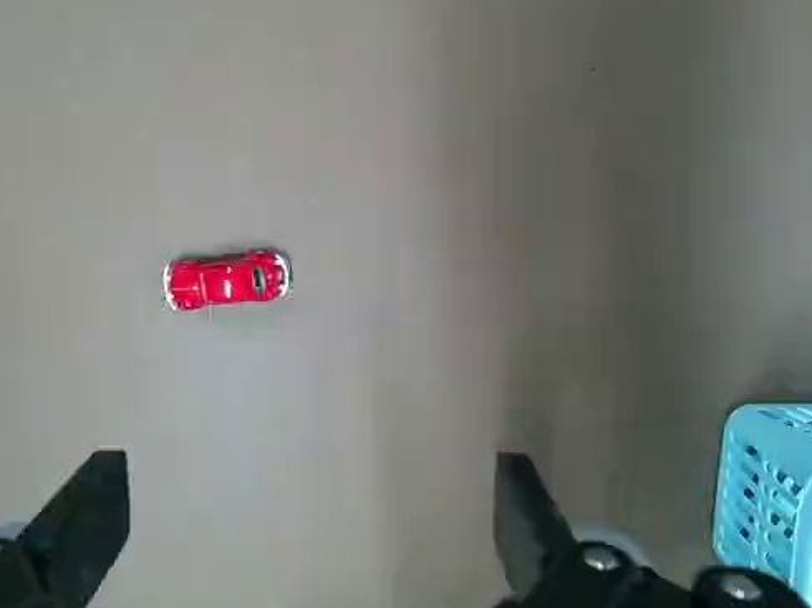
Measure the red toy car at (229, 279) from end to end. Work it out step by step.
Physical span: about 11.7 cm
Edges: (165, 286), (290, 273)
Span in the image = sqrt((290 - 165)^2 + (286 - 273)^2) = 126 px
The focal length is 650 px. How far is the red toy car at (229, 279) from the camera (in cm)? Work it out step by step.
Depth = focal length * physical span / span in the image = 650 * 11.7 / 126 = 60.4 cm
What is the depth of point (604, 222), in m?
0.61
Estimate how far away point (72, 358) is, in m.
0.63
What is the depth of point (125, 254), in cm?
61.6
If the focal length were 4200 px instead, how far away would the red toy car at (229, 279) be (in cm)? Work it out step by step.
Depth = focal length * physical span / span in the image = 4200 * 11.7 / 126 = 390.0 cm
